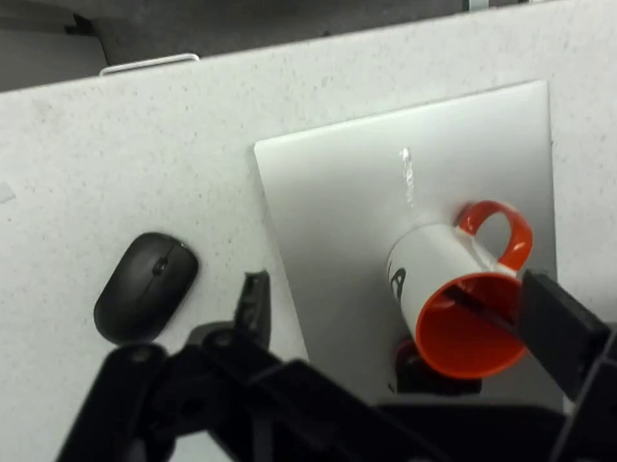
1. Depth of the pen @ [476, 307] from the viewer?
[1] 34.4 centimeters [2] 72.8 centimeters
[1] 34.4 centimeters
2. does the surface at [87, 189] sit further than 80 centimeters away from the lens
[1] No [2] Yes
[1] No
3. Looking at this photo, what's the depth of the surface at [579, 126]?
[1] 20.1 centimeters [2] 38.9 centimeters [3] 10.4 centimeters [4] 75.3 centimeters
[2] 38.9 centimeters
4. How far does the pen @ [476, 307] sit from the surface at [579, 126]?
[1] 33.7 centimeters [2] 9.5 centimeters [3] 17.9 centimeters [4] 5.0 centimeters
[3] 17.9 centimeters
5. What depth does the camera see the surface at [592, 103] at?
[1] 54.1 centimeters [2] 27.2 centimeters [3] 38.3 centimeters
[3] 38.3 centimeters
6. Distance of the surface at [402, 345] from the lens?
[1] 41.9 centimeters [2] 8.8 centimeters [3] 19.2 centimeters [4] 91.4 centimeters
[1] 41.9 centimeters
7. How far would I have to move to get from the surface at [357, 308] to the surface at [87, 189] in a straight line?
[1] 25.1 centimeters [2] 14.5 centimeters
[1] 25.1 centimeters
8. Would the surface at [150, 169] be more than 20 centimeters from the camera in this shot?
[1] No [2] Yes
[2] Yes
